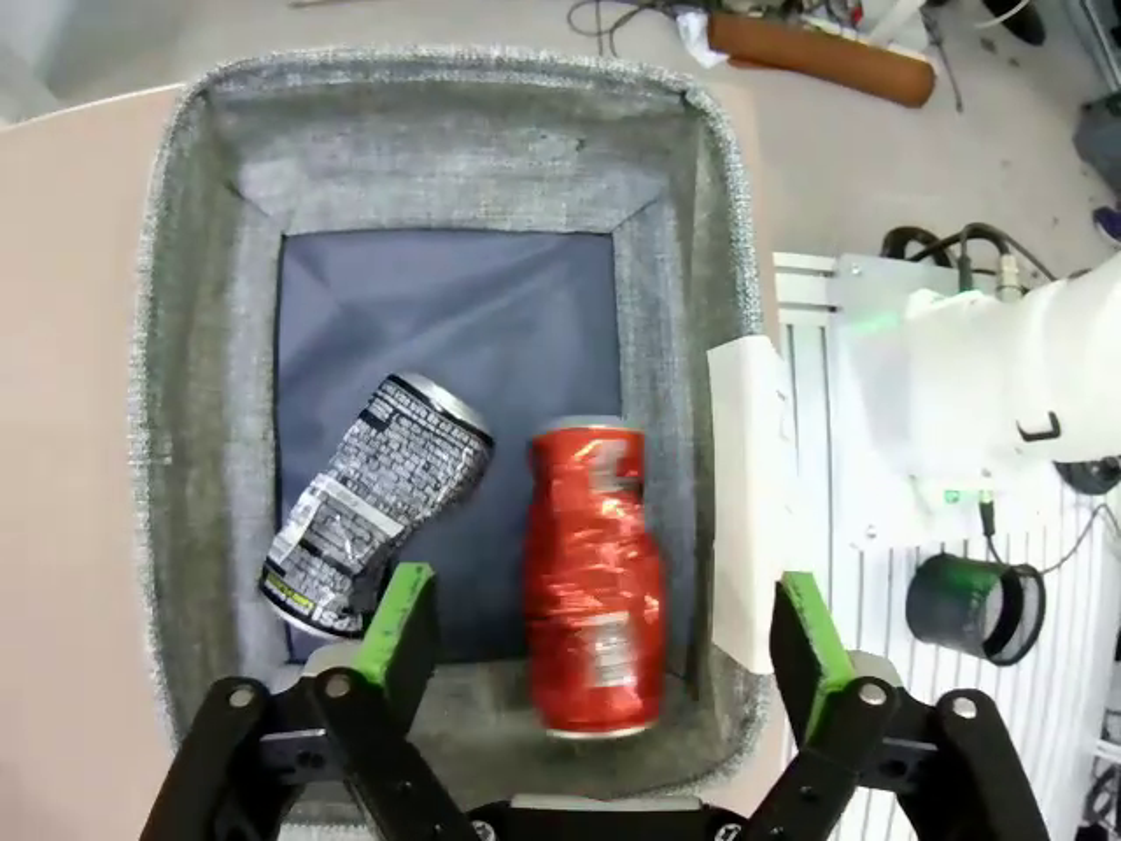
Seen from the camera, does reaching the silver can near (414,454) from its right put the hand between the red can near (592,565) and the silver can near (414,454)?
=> yes
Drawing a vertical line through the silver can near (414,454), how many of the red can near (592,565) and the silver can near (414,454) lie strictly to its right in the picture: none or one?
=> one
